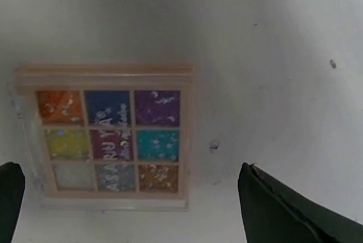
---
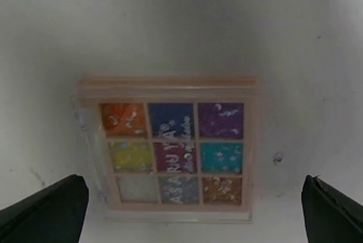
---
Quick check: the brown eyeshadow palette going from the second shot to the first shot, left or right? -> Left.
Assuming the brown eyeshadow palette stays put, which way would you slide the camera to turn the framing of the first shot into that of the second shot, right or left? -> Left.
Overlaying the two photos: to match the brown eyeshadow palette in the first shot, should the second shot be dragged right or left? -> Left.
